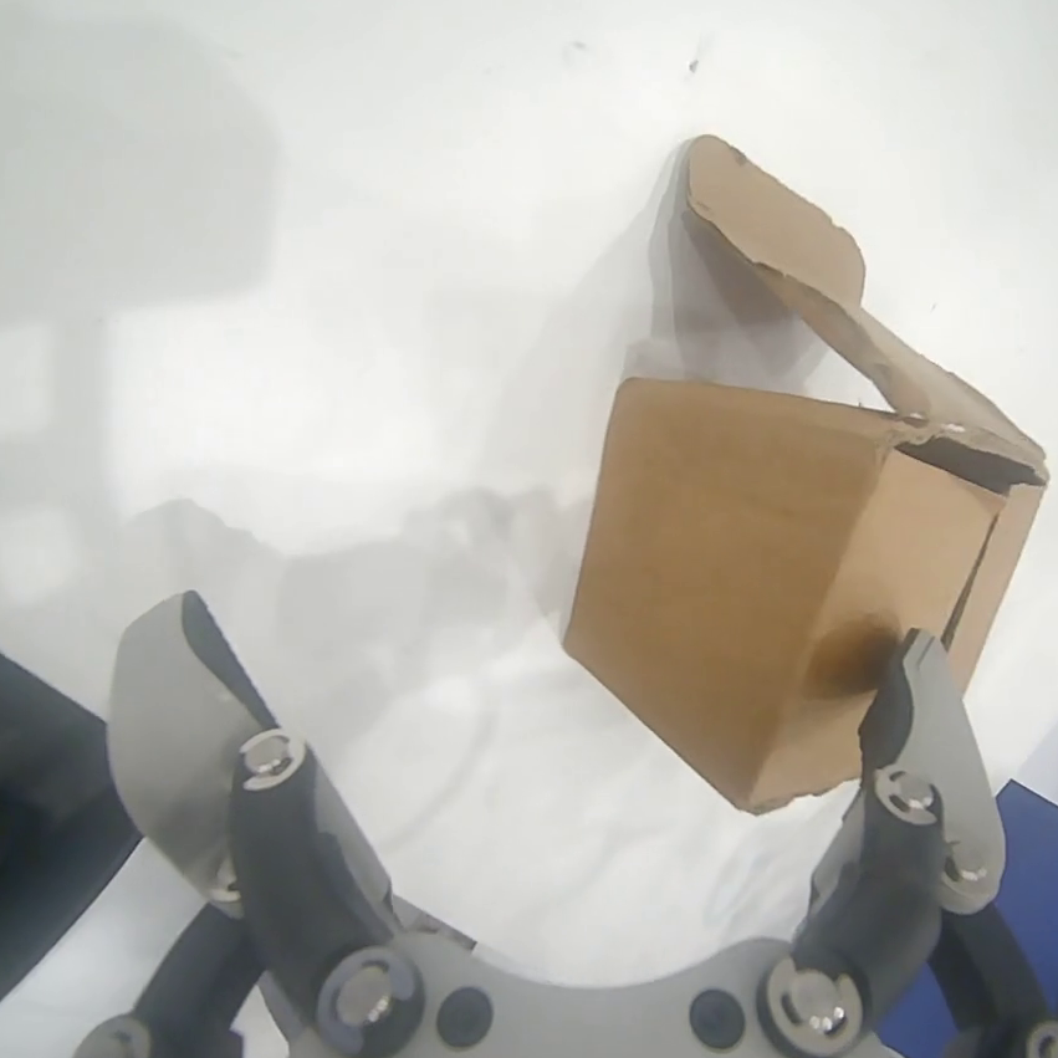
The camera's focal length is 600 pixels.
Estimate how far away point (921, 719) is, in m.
0.091
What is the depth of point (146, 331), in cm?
10.5
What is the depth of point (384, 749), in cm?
16.8
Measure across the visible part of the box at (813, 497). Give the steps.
True size ≈ 11.5 cm
Endpoints: (607, 437), (1017, 558)
Size in the image = √((1017 - 607)² + (558 - 437)²) = 427 px
